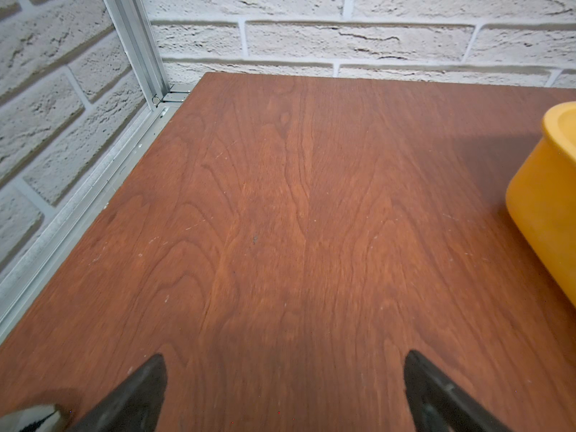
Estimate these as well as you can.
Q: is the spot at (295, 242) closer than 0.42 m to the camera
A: Yes.
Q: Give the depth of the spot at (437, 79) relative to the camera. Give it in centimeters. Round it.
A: The depth is 39 cm.
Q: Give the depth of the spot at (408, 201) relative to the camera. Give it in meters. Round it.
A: Somewhere near 0.22 m.
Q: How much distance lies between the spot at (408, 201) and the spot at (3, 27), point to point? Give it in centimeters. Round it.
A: ~39 cm
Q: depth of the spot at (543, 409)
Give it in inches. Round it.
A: 5 in.
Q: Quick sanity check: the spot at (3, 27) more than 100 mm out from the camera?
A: Yes.
